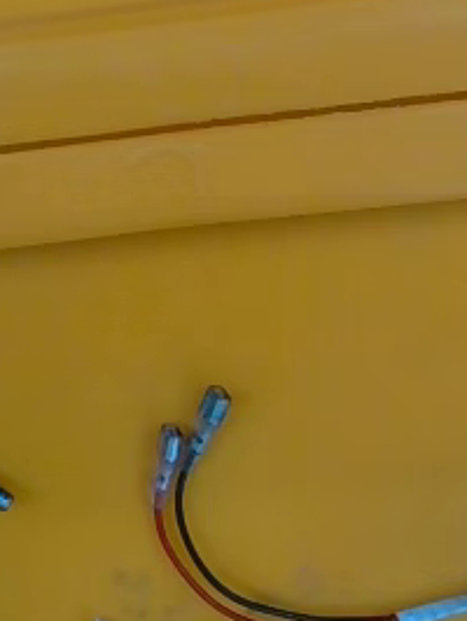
(1) distance from camera to point [169, 559]?
Options: 0.478 m | 0.118 m | 0.961 m | 0.238 m
Solution: 0.238 m
(2) Figure out whether point [349, 351] or point [173, 85] is nearer the camera.
Options: point [173, 85] | point [349, 351]
Solution: point [173, 85]
(3) Could you check if point [227, 514] is closer to the camera than 0.2 m?
Options: Yes | No
Solution: No
(4) Who's farther from the camera here, point [227, 166] or point [274, 271]?
Options: point [274, 271] | point [227, 166]
Solution: point [274, 271]
(5) Compute the depth of point [332, 430] in camera coordinates.
Options: 0.118 m | 0.230 m
Solution: 0.230 m
